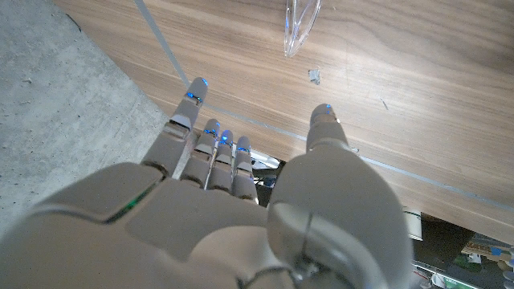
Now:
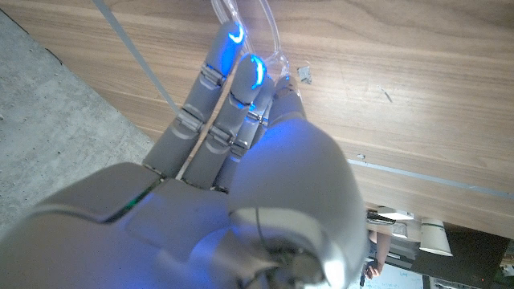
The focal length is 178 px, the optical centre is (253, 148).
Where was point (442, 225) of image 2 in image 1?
[419, 214]
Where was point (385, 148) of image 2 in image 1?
[378, 146]
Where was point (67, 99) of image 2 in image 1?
[85, 66]
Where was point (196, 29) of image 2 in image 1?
[219, 22]
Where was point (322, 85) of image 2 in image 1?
[329, 87]
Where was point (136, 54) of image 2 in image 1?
[158, 33]
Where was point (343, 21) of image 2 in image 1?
[354, 39]
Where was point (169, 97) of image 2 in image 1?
[184, 75]
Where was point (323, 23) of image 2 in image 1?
[336, 38]
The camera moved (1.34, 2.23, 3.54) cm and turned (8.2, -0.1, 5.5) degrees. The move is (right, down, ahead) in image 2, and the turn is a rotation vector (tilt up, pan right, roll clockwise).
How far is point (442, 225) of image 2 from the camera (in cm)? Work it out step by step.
Match in image 1: (419, 214)
Lens distortion: small, but non-square pixels can throw off triangulation
Depth by eye ≈ 66.0 cm
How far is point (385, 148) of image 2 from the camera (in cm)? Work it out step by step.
Match in image 1: (378, 146)
Lens distortion: small
Without the rotation = (378, 146) rotated by (-8.2, 0.1, -5.5) degrees = (379, 159)
Disparity in y = 159 - 148 = 11 px
Pixels from centre = 159 - 148 = 11 px
Depth = (focal length · move down - pixels from centre · move ahead) / disparity = (178 · 2.23 - 11 · 3.54) / 11 = (396.94 - 38.94) / 11 = 358 / 11 = 32.5 cm
